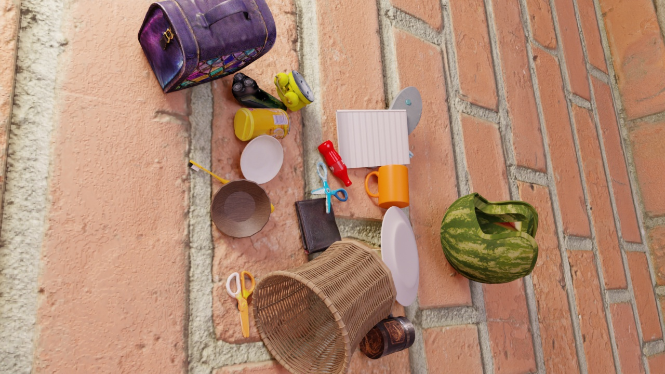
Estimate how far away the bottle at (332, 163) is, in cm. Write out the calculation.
Edges: (323, 142), (348, 186)
Actual size across the line of sight: about 12.0 cm
Apparent size = sqrt((348 - 323)^2 + (186 - 142)^2) = 51 px
Focal length: about 480 px
Distance from the camera = focal length * actual size / apparent size = 480 * 12.0 / 51 = 112.9 cm
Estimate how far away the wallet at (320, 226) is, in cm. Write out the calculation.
Edges: (312, 198), (323, 251)
Actual size across the line of sight: about 12.0 cm
Apparent size = sqrt((323 - 312)^2 + (251 - 198)^2) = 54 px
Distance from the camera = focal length * actual size / apparent size = 480 * 12.0 / 54 = 106.7 cm
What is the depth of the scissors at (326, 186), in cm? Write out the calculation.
Edges: (316, 163), (345, 201)
Actual size across the line of sight: about 11.0 cm
Apparent size = sqrt((345 - 316)^2 + (201 - 163)^2) = 48 px
Distance from the camera = focal length * actual size / apparent size = 480 * 11.0 / 48 = 110.0 cm
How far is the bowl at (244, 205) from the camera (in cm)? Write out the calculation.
Edges: (210, 209), (271, 209)
Actual size across the line of sight: about 11.9 cm
Apparent size = 271 - 210 = 61 px
Distance from the camera = focal length * actual size / apparent size = 480 * 11.9 / 61 = 93.6 cm
